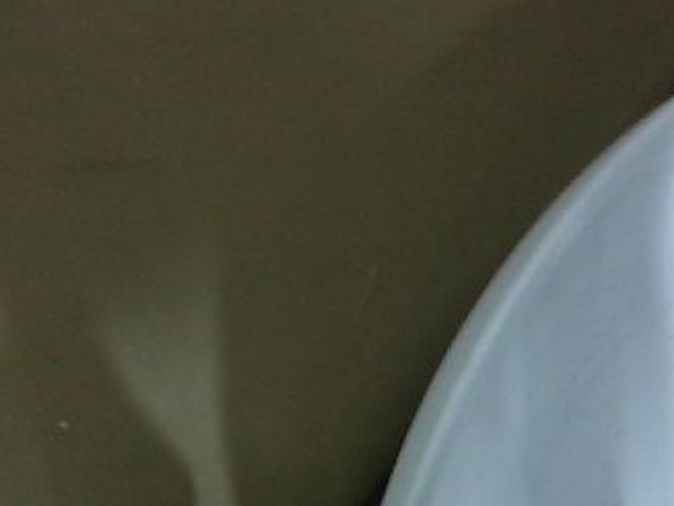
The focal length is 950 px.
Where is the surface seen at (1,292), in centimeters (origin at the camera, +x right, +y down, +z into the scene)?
(-5.0, 0.6, 14.3)

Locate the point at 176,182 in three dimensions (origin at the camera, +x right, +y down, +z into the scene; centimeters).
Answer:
(-2.5, -1.1, 14.8)

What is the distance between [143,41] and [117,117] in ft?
0.038

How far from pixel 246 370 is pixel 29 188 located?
0.150ft

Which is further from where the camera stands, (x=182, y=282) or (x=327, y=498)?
(x=327, y=498)

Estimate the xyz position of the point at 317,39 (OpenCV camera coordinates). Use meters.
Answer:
(-0.003, -0.033, 0.150)

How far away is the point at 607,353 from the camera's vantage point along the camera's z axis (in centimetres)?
15.7

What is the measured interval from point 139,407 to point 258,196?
0.040 m

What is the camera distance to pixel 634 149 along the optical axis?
12.7 centimetres

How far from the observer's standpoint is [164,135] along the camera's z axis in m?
0.146

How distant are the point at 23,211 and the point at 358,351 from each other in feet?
0.200

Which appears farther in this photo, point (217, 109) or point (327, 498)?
point (327, 498)

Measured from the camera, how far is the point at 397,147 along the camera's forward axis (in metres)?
0.159

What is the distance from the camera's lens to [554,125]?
0.169 meters

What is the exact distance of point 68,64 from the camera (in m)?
0.139

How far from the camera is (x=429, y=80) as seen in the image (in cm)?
15.8

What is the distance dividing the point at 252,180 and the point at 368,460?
0.191 feet

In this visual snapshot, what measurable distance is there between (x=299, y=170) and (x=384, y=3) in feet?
0.096

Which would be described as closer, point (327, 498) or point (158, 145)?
point (158, 145)

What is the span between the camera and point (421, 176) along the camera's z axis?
0.532 feet

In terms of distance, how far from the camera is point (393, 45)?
0.507 feet
